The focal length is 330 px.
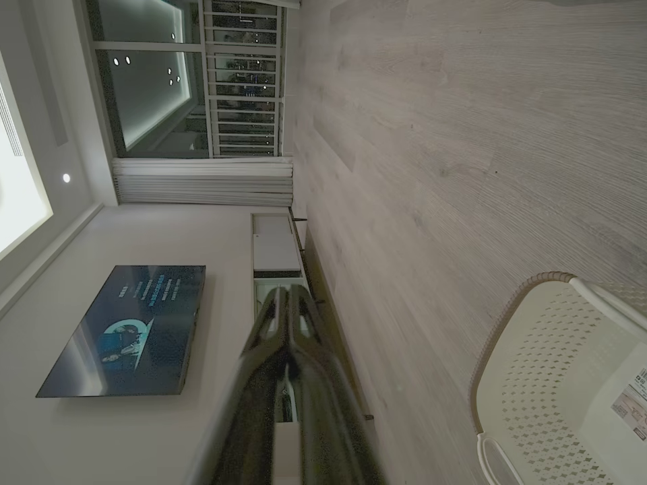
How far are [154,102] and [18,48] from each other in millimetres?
1458

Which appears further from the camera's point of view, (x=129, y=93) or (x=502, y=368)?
(x=129, y=93)

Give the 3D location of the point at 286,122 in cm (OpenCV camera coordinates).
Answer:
(-44.8, -145.6, 403.5)

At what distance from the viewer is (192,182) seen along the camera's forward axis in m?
3.866

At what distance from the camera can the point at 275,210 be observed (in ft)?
9.938

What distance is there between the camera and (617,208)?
1.618 feet

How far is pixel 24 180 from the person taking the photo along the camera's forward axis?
118.81 inches

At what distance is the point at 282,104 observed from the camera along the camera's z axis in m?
4.033

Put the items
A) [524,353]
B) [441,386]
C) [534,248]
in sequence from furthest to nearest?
[441,386] > [534,248] > [524,353]

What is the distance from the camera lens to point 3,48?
2.678m

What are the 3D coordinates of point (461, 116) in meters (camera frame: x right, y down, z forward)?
(0.325, -0.300, 0.833)

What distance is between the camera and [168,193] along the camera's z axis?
152.72 inches

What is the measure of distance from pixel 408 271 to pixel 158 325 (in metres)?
1.520

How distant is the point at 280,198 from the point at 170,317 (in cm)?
235.5

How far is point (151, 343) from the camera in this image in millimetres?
1765

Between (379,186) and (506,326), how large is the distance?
36.86 inches

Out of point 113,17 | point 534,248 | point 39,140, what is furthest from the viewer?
point 113,17

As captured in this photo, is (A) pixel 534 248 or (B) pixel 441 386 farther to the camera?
(B) pixel 441 386

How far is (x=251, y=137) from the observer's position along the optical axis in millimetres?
4194

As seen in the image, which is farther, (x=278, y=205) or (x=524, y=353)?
(x=278, y=205)

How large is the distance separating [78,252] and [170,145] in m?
2.041

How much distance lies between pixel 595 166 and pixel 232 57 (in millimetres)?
4182

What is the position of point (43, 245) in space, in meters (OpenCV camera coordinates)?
(-2.635, 0.030, 2.857)
